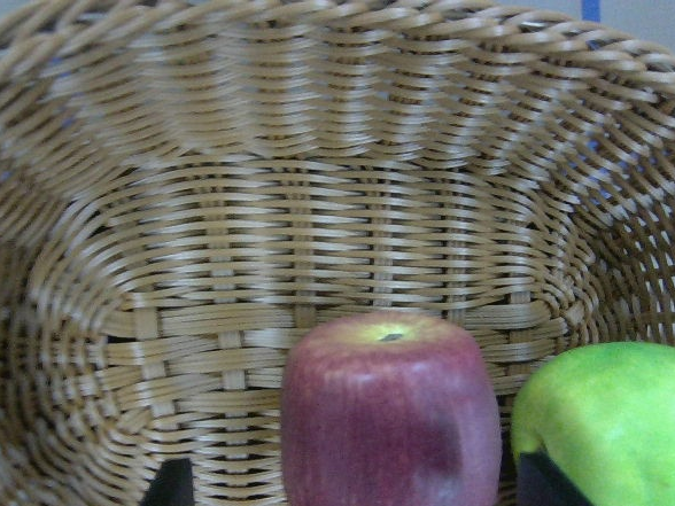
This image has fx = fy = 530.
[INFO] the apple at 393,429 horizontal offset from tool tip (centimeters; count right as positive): 1.3
